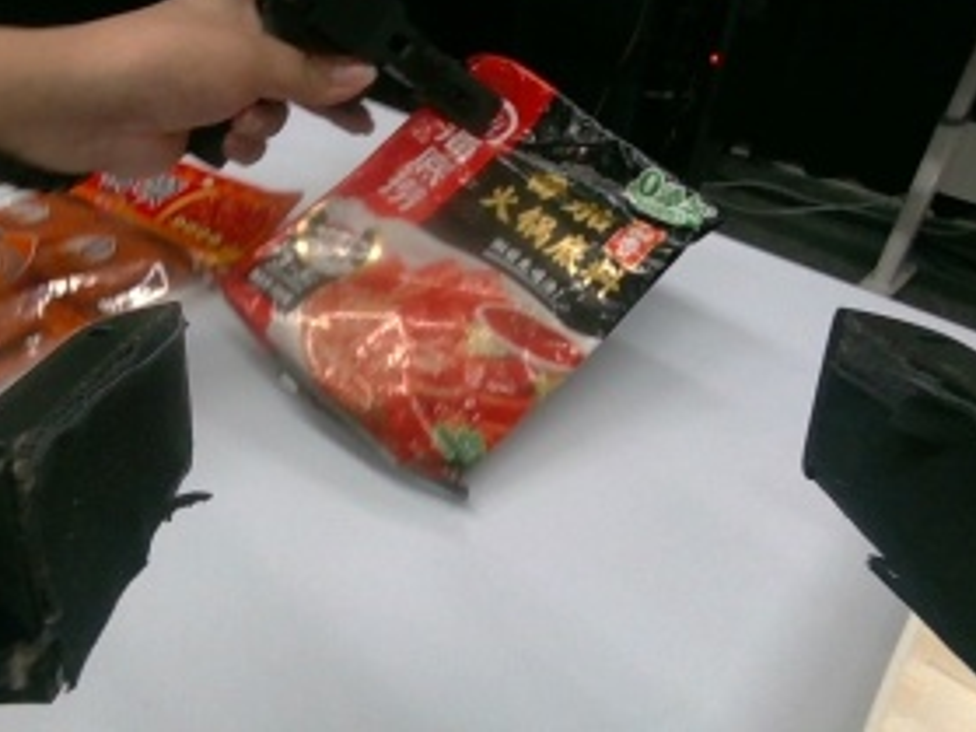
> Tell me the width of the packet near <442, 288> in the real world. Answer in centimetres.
Edge to edge, the packet near <442, 288> spans 19.4 centimetres.
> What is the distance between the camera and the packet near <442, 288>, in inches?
From the viewpoint of this photo, the packet near <442, 288> is 13.9 inches away.
